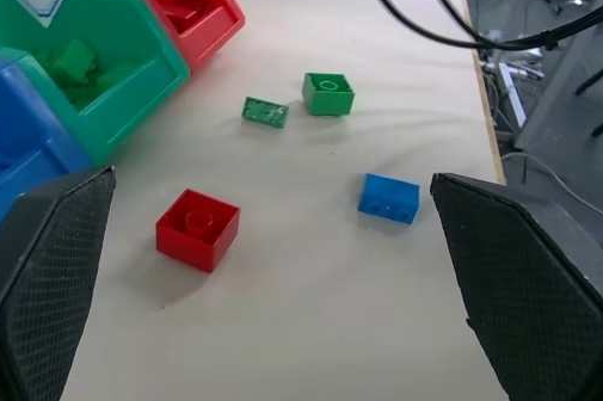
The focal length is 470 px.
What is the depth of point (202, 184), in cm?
27.8
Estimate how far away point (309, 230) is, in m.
0.255
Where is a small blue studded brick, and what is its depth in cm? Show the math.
Position in the image: (388, 198)
Edge pixels: (363, 192), (419, 206)
Apparent size = sqrt((419 - 363)**2 + (206 - 192)**2) = 58 px
Actual size ~ 3.1 cm
Distance from the camera = focal length * actual size / apparent size = 470 * 3.1 / 58 = 25.1 cm
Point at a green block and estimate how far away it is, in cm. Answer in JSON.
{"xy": [327, 93], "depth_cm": 34.0}
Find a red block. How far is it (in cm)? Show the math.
Position in the image: (197, 230)
Edge pixels: (162, 214), (229, 243)
Apparent size = sqrt((229 - 162)**2 + (243 - 214)**2) = 73 px
Actual size ~ 3.5 cm
Distance from the camera = focal length * actual size / apparent size = 470 * 3.5 / 73 = 22.5 cm
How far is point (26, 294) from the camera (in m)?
0.062
